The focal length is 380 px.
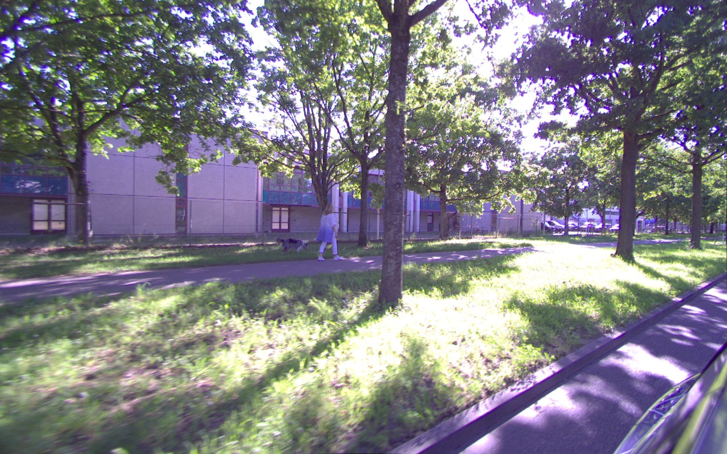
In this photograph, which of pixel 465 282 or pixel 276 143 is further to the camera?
pixel 276 143

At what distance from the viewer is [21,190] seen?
80.9 feet

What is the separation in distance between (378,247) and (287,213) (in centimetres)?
2503

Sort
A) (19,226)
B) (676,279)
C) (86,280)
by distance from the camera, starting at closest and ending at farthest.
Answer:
(86,280) < (676,279) < (19,226)

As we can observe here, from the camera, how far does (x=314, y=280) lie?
24.5 feet

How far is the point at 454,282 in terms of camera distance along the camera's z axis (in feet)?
26.7

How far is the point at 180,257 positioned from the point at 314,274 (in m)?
4.51

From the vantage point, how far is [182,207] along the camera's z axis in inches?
1018

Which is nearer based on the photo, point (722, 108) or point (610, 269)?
point (610, 269)

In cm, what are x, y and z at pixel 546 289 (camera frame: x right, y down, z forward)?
(374, 128, 748)

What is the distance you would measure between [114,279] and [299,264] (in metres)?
4.11

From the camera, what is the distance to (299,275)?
26.2ft

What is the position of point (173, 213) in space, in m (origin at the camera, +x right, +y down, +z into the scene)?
(-12.49, -0.62, 25.38)

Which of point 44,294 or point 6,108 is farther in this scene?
point 6,108

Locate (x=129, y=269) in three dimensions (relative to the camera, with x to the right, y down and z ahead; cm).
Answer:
(-499, 98, 820)

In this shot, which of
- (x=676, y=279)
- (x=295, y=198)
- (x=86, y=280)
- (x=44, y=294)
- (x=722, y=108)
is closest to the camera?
(x=44, y=294)

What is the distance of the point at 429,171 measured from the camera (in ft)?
83.6

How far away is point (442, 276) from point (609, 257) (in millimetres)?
8209

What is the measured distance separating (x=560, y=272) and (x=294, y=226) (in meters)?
30.9

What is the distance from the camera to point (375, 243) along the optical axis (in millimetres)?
17403

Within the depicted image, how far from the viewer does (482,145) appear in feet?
66.9

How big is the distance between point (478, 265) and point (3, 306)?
9812mm

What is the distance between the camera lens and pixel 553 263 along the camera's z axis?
12144 millimetres
